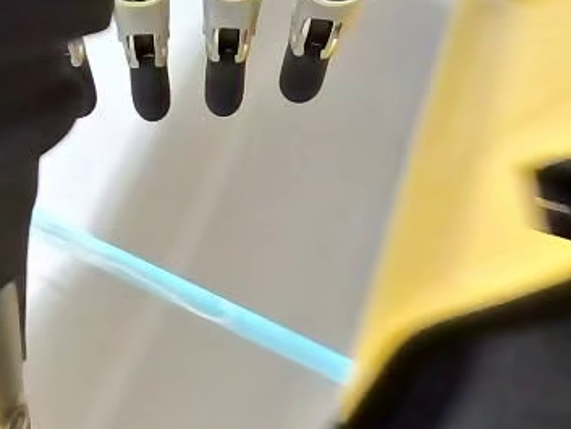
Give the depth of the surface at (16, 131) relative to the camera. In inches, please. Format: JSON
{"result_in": 2.7}

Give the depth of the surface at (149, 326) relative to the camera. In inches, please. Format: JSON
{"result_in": 18.8}

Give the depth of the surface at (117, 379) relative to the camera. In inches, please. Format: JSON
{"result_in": 18.0}

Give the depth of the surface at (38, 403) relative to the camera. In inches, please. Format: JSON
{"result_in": 17.2}

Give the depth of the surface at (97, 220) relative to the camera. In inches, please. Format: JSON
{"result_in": 19.3}

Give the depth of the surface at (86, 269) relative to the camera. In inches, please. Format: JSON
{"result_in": 18.8}

